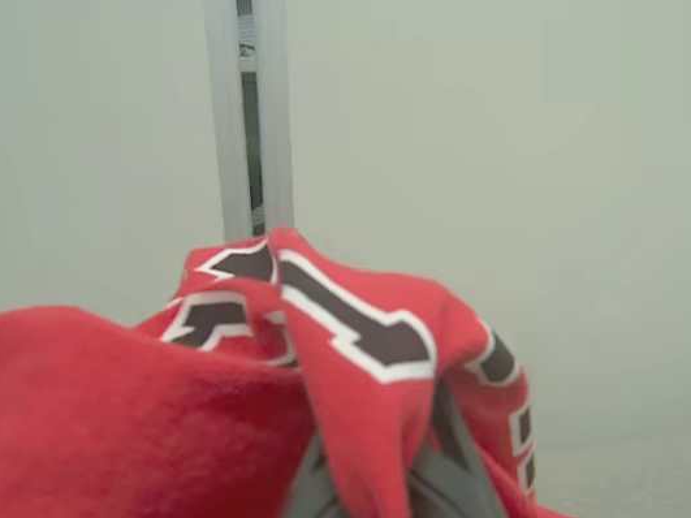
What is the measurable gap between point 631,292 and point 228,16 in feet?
2.096

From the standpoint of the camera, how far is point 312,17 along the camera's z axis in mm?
755

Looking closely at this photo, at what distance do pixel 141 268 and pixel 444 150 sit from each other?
394 mm

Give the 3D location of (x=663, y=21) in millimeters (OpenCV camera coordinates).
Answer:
(412, -307, 834)

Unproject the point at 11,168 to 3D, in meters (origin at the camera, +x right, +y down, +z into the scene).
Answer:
(-0.361, -0.096, 0.711)

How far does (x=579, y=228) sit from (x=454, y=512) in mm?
847

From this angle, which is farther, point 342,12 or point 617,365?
point 617,365

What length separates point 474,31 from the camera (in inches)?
31.19

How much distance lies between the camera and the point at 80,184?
0.729m

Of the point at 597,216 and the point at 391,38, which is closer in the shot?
the point at 391,38

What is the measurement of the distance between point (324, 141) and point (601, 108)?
36.8 centimetres

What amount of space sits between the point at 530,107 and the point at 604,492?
0.495 metres

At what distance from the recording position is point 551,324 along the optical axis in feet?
2.857

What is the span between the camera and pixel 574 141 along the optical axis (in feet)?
2.743

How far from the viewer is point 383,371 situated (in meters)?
0.084

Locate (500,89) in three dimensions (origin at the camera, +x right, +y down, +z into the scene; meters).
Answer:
(0.194, -0.210, 0.808)

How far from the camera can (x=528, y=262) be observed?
0.851 meters

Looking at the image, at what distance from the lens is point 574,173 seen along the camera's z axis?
0.843m

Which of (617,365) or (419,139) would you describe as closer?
(419,139)

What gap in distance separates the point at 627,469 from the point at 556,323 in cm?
34.5

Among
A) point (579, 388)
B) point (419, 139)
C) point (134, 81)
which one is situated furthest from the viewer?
point (579, 388)

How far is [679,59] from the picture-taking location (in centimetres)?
84.6

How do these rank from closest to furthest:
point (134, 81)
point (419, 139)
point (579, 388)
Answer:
1. point (134, 81)
2. point (419, 139)
3. point (579, 388)
